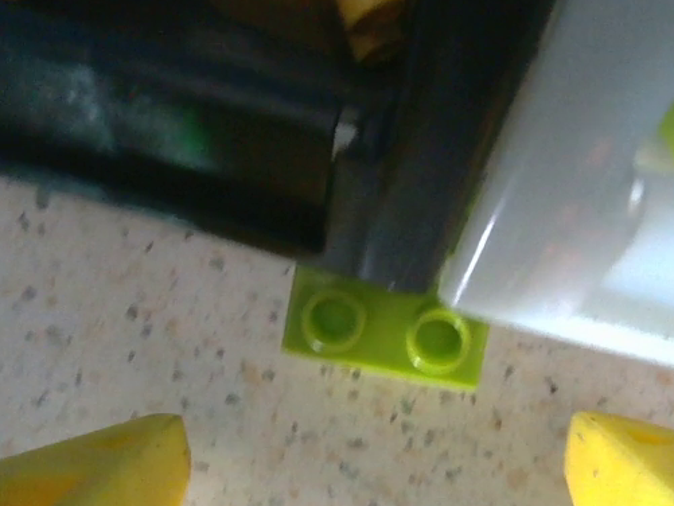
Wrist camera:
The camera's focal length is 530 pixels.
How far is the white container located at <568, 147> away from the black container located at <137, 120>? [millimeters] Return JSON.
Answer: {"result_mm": 47}
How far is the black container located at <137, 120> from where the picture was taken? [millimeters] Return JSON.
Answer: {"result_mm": 62}
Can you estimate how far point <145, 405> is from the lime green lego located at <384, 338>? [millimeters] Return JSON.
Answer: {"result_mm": 56}
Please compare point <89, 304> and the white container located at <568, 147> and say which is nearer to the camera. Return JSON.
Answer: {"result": "white container located at <568, 147>"}
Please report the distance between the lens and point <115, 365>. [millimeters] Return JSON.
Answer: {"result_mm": 108}
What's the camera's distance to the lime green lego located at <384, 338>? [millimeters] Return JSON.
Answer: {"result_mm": 79}
